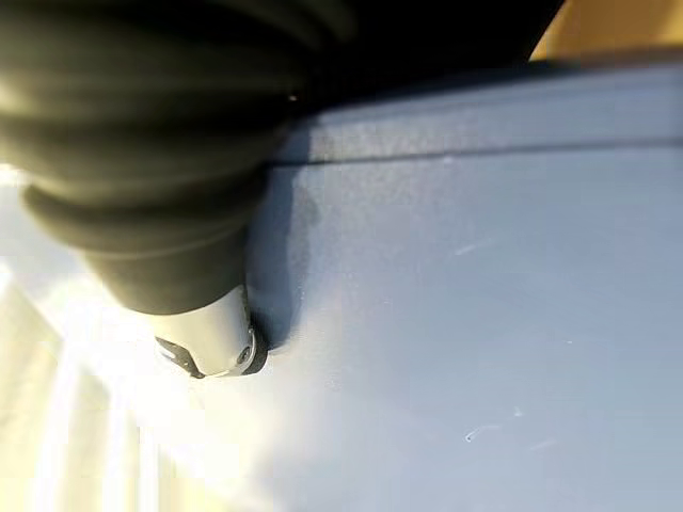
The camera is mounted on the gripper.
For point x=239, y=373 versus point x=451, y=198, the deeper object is point x=239, y=373.
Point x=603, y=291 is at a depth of 6 cm.
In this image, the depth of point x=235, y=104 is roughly 6 cm.
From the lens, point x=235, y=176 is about 8 cm away.
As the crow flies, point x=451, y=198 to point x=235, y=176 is 5 cm.
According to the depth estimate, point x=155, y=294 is 10 cm from the camera.
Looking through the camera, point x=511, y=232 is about 6 cm away.
